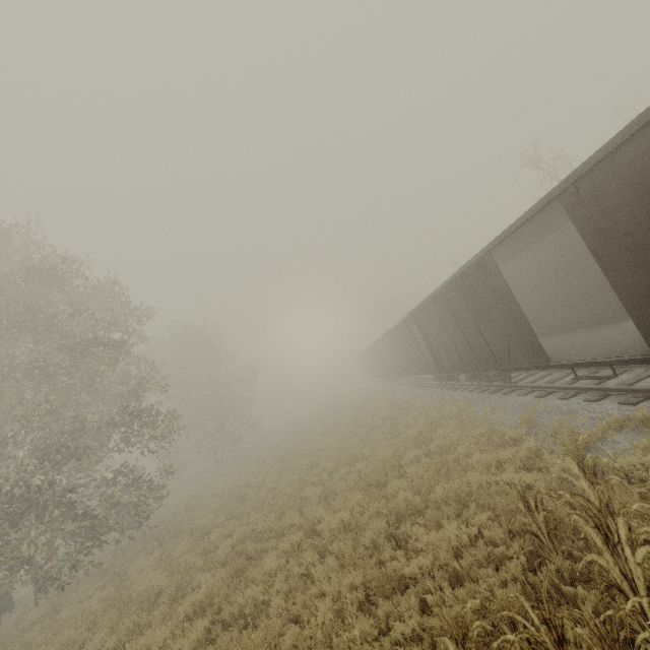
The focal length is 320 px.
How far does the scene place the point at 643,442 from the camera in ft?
18.5

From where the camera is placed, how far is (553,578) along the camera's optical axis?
14.2 ft

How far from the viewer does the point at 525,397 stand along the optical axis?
36.0 feet

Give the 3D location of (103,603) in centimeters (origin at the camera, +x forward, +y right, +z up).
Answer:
(930, -635, -798)

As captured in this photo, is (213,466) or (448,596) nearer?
(448,596)

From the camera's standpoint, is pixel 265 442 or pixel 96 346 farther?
pixel 265 442

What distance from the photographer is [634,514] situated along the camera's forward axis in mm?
4762

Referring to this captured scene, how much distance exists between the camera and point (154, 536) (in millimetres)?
14883

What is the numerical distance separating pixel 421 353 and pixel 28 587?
23.4m

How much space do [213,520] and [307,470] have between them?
4287 millimetres

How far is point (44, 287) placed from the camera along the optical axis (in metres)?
13.5

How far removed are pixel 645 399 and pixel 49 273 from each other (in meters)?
19.6

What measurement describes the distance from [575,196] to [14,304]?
17.9 meters

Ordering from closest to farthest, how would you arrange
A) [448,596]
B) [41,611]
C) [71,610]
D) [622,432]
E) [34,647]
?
[448,596] < [622,432] < [34,647] < [71,610] < [41,611]

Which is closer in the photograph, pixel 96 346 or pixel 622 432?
pixel 622 432

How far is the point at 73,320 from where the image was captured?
13.3 metres

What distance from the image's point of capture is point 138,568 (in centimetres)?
1188

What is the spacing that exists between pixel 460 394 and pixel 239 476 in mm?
15132

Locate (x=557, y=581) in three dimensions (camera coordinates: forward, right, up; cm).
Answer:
(426, 304, -336)

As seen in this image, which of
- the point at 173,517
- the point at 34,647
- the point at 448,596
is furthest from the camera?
the point at 173,517

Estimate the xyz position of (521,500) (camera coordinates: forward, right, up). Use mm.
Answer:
(4867, 2943, -2624)

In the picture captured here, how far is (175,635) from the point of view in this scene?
259 inches
